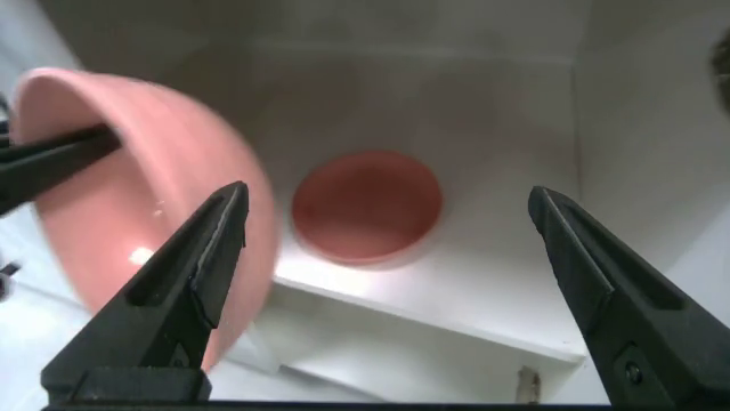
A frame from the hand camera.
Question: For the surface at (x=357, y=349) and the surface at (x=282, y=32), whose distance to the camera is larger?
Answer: the surface at (x=282, y=32)

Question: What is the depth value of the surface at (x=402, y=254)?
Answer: 40.3 centimeters

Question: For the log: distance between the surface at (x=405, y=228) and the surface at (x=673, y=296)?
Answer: 33.7 centimeters

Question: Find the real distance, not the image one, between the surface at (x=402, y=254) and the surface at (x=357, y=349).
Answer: 28.5 centimeters

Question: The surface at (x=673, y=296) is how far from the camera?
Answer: 7.7 centimeters

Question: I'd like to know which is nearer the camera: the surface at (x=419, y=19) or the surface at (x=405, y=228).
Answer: the surface at (x=405, y=228)

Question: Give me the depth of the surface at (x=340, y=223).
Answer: 42.7 centimeters

